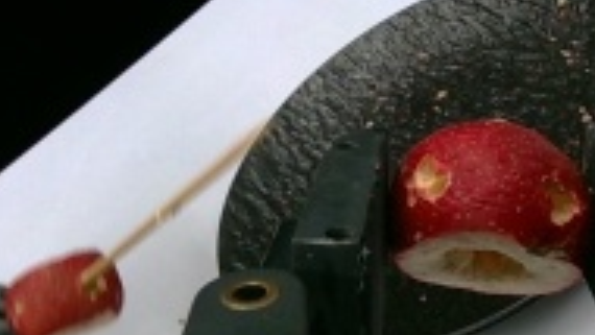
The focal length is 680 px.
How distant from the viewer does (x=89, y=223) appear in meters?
0.46

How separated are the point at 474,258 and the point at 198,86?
1.435ft

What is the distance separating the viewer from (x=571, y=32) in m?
0.27

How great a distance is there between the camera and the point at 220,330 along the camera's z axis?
0.07m

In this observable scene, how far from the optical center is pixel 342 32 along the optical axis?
0.44 meters

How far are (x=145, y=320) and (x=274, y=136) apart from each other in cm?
10.4

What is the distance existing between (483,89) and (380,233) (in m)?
0.22

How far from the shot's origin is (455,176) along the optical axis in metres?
0.09

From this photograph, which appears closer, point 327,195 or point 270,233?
point 327,195

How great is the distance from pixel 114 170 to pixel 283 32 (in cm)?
14.9

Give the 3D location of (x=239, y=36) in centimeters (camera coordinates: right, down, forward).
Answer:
(-4.3, -10.3, 54.1)

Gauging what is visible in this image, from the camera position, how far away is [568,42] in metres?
0.27

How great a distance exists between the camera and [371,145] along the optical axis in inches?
3.85

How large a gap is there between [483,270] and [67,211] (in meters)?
0.43

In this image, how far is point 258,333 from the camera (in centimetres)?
6.4

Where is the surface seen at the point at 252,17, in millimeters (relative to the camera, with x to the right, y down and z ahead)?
(-35, -121, 557)

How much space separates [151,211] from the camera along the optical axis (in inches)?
16.52

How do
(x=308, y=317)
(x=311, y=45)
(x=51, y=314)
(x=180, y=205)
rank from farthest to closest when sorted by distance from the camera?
(x=311, y=45)
(x=180, y=205)
(x=51, y=314)
(x=308, y=317)

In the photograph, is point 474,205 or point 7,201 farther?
point 7,201

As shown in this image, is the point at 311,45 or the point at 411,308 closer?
the point at 411,308

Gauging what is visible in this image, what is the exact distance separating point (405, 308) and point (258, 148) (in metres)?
0.14

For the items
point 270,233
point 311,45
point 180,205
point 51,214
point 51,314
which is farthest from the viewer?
point 51,214

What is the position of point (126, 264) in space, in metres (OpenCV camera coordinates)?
(-0.088, 0.051, 0.392)
